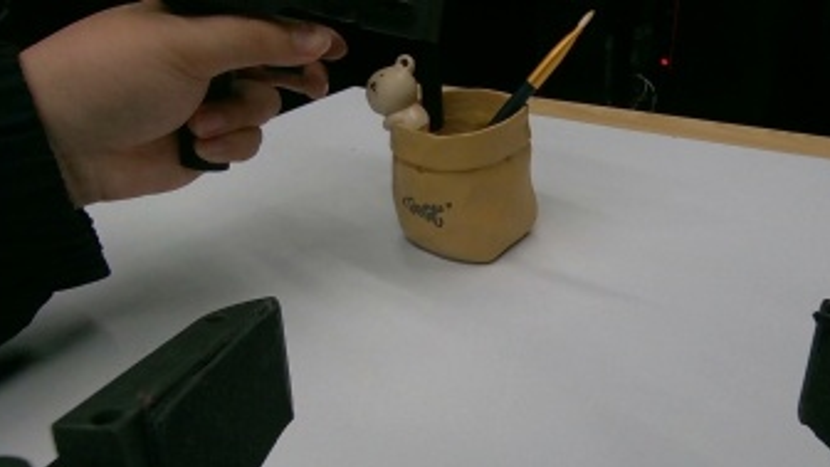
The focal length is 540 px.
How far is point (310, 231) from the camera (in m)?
0.357
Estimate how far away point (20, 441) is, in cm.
23.0
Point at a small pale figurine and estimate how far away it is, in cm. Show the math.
Pixel: (394, 90)
Opposite edges: (368, 103), (418, 90)
Size in the image = sqrt((418 - 368)^2 + (103 - 90)^2) = 52 px
True size ≈ 2.7 cm
Distance = focal length * true size / size in the image = 540 * 2.7 / 52 = 28.0 cm
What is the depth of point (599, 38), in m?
1.519
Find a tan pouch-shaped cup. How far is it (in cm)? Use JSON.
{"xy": [465, 198], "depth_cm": 27.9}
